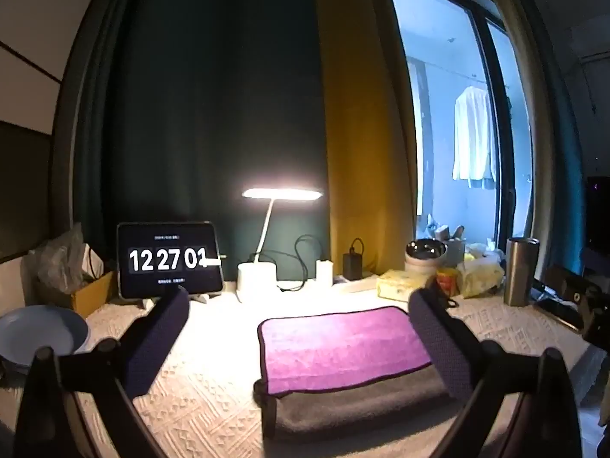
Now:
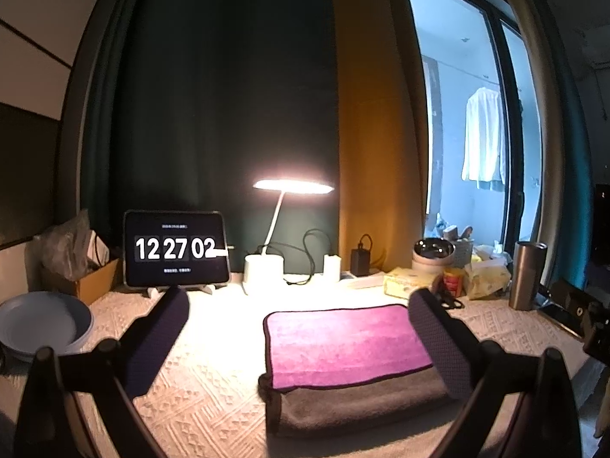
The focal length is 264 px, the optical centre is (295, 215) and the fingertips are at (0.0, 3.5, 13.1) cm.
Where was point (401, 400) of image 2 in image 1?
[396, 400]
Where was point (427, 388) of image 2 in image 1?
[422, 389]
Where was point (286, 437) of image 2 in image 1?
[282, 440]
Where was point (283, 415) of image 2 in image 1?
[278, 419]
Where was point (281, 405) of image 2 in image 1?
[276, 409]
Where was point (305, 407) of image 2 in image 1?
[301, 411]
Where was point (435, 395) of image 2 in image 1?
[431, 395]
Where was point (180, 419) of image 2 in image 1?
[177, 426]
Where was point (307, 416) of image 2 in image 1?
[302, 419]
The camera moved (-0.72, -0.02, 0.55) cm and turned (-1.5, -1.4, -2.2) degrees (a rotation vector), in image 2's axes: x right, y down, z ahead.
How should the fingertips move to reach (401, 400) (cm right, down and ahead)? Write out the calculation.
Match in image 1: (396, 400)
Lens distortion: too large to triangulate
Depth by eye ≈ 22.5 cm
Right of the camera ≈ 11.9 cm
Down from the camera ≈ 20.8 cm
From the fingertips = (right, down, depth) − fingertips = (11.9, 20.8, 22.5) − (0.0, 3.5, 13.1) = (11.9, 17.3, 9.4) cm
Would closing now pinch that exact spot? no
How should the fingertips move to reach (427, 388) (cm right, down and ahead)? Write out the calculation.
Match in image 1: (422, 389)
Lens distortion: too large to triangulate
Depth by eye ≈ 24.0 cm
Right of the camera ≈ 16.1 cm
Down from the camera ≈ 21.2 cm
From the fingertips = (right, down, depth) − fingertips = (16.1, 21.2, 24.0) − (0.0, 3.5, 13.1) = (16.1, 17.7, 10.9) cm
Would closing now pinch that exact spot? no
